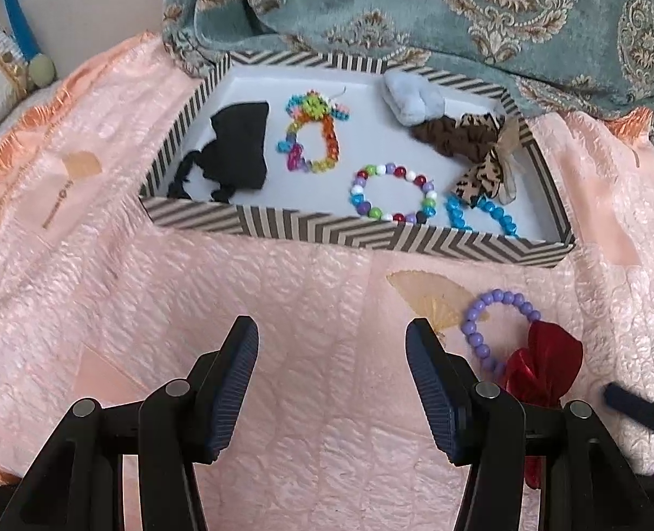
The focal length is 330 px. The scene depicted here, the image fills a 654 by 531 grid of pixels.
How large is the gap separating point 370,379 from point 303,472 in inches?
2.62

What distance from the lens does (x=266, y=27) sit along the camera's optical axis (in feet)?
1.202

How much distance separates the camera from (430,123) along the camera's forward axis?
28.0cm

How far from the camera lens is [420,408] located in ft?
0.580

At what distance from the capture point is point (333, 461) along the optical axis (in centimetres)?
16.0

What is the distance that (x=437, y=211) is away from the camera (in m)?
0.252

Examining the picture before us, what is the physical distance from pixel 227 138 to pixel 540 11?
0.450 m

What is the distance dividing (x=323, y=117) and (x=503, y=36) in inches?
11.72

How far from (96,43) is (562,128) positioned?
2.551ft

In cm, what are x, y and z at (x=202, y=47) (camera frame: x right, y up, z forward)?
(-16.5, 28.2, 34.6)

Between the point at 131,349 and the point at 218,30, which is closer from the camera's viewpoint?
the point at 131,349

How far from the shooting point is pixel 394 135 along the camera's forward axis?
0.973 feet

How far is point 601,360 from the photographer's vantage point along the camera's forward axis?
18.5cm

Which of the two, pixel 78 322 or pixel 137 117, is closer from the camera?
pixel 78 322

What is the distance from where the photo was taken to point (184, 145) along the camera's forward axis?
0.261 metres

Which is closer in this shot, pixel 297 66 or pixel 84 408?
pixel 84 408

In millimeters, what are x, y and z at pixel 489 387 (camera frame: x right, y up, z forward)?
(42, -32, 75)
